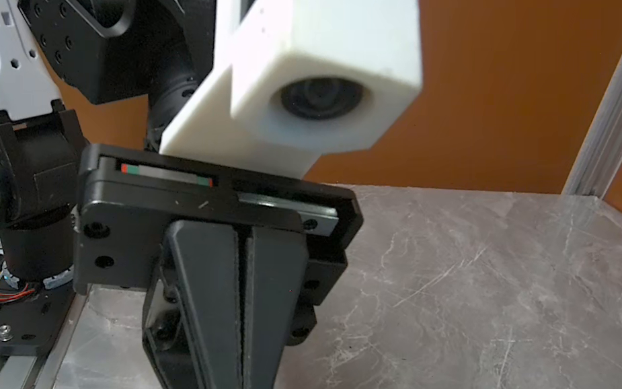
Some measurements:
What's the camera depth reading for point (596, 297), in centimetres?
52.5

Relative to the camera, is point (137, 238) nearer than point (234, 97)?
No

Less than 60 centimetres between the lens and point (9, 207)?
Yes

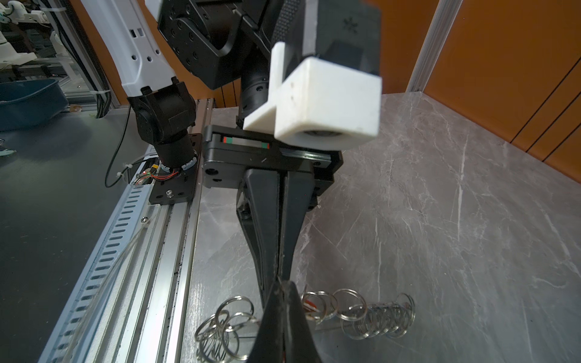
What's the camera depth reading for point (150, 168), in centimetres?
41.2

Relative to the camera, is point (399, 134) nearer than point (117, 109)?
Yes

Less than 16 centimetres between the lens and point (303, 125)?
Yes

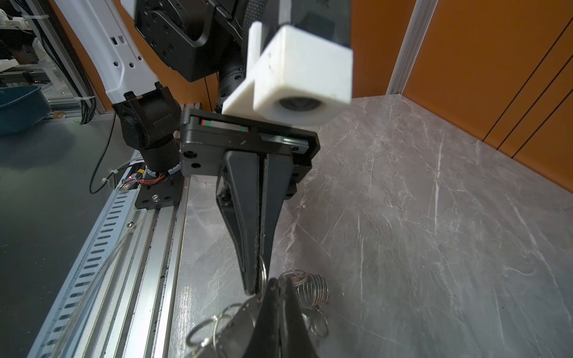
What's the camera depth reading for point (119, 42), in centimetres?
27.0

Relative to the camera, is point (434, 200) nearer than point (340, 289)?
No

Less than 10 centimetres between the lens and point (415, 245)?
No

